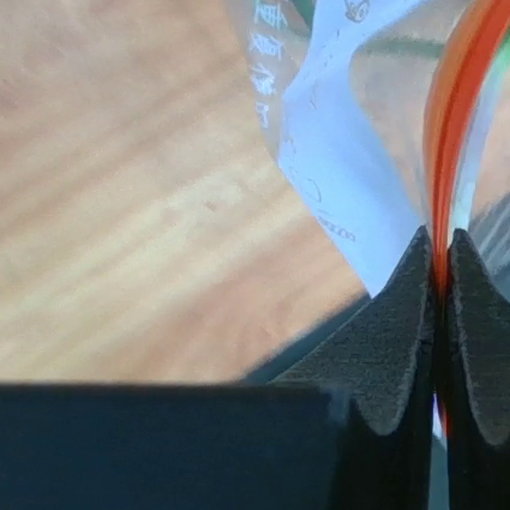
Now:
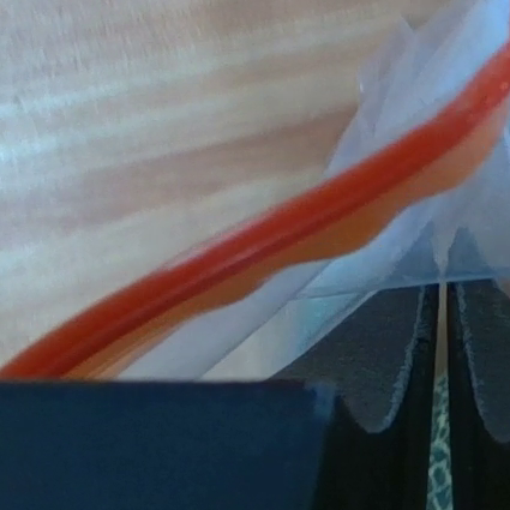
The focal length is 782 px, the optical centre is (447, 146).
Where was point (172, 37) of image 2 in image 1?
out of view
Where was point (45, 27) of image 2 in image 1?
out of view
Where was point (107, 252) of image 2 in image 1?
out of view
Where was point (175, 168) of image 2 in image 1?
out of view
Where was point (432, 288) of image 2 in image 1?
on the gripper
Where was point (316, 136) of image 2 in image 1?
out of view
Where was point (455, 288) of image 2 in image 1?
on the gripper
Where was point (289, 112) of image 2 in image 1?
out of view
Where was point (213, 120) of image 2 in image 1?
out of view
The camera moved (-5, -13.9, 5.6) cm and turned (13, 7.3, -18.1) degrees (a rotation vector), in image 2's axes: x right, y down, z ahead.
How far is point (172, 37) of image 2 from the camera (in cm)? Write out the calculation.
Match in image 1: out of view, so can't triangulate
Depth by eye ≈ 19.6 cm
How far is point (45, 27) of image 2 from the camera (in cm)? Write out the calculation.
Match in image 1: out of view, so can't triangulate
Depth by eye ≈ 18.6 cm
